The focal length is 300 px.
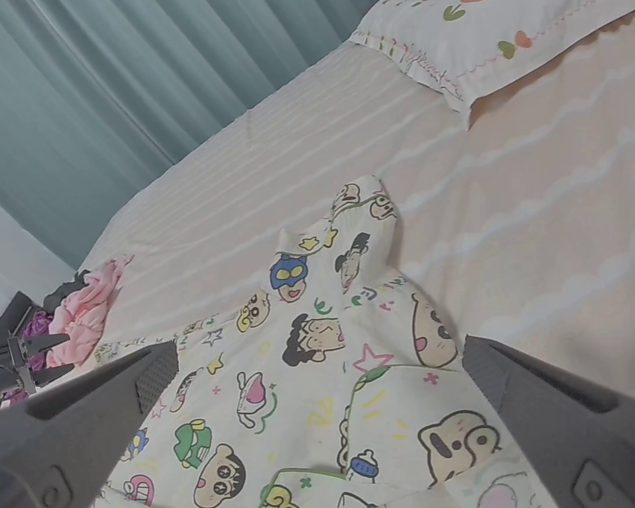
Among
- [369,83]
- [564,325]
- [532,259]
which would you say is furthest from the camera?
[369,83]

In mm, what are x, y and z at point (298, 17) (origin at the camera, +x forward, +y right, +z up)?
(1112, -84, 1051)

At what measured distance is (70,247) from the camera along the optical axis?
2.063m

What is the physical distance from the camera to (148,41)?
112.4 cm

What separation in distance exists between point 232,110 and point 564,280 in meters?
1.564

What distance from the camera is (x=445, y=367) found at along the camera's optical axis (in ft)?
0.558

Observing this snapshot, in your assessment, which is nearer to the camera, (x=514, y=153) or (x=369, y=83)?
(x=514, y=153)

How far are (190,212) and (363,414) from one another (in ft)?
2.079

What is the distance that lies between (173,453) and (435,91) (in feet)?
1.733

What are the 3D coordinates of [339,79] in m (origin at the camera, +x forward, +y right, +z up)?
(0.662, 0.057, 0.422)

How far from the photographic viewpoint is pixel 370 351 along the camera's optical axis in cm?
18.6

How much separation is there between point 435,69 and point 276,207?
0.290m

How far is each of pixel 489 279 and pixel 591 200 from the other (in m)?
0.097

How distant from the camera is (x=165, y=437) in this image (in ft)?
0.891

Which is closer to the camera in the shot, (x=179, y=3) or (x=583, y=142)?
(x=583, y=142)

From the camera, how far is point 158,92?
131.0 centimetres

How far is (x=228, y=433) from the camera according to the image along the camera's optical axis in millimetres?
236

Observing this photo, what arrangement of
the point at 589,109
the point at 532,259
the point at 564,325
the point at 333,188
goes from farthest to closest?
the point at 333,188 > the point at 589,109 > the point at 532,259 > the point at 564,325

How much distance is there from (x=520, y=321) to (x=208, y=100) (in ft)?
5.219

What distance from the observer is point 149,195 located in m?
1.186

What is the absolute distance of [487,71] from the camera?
0.266 m

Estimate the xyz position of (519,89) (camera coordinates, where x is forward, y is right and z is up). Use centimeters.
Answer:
(27.5, 23.4, 17.7)

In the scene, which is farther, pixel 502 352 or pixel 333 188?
pixel 333 188
